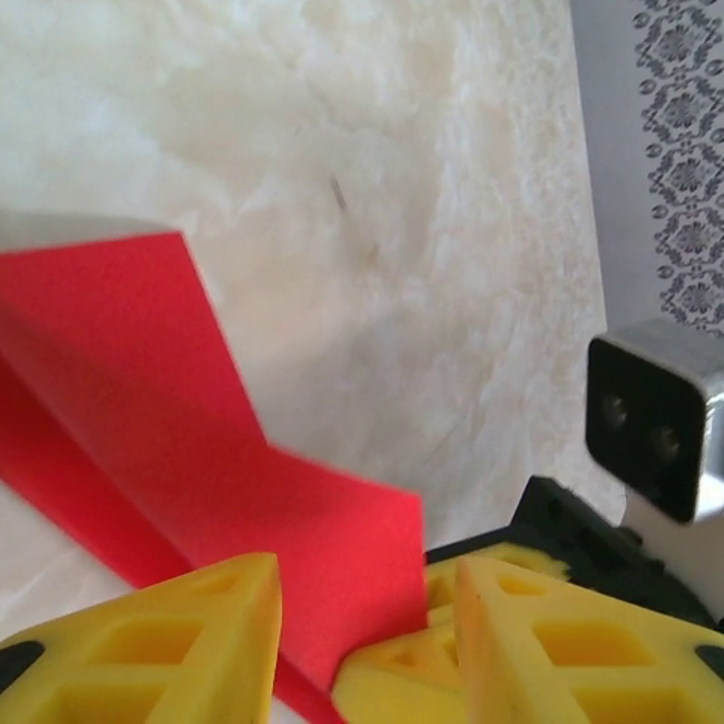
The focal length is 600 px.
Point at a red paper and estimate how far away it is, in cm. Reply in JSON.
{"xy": [88, 456], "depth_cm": 12.7}
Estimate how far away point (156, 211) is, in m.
0.148
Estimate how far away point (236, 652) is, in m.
0.067
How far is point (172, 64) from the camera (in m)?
0.154
